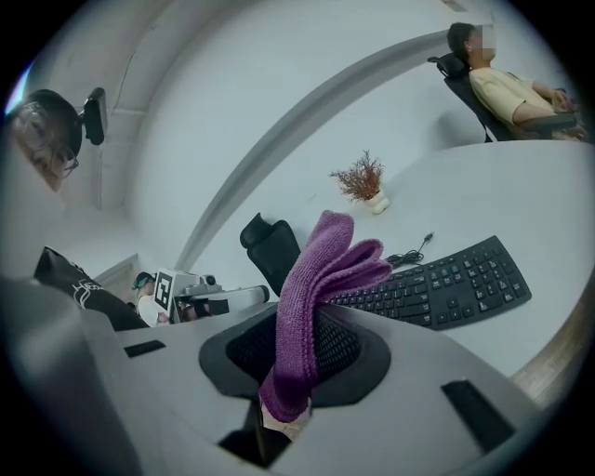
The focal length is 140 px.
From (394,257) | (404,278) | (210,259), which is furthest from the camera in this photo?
(210,259)

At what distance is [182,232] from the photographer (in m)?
1.238

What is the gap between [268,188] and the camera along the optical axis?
103.9cm

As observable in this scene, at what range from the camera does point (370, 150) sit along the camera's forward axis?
788 millimetres

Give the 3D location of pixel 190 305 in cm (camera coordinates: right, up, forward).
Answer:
(-16.3, -10.7, 17.1)

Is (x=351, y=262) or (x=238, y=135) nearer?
(x=351, y=262)

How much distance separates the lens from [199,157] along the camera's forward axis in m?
0.900

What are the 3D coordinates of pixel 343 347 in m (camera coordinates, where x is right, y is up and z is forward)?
(0.025, -0.060, 0.061)

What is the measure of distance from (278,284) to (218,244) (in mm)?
769

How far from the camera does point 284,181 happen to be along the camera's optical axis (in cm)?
99.8

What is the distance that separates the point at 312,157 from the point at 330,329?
1.015m

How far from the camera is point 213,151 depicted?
0.861 meters

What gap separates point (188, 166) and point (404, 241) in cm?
148.8

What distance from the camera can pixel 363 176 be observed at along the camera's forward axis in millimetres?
534

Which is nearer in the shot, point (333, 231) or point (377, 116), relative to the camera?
point (333, 231)

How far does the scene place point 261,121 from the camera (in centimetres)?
73.1

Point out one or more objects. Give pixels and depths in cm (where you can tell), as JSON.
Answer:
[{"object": "cloth", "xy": [317, 298], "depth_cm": 8.7}, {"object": "keyboard", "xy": [446, 283]}]

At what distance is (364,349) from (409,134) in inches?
47.69
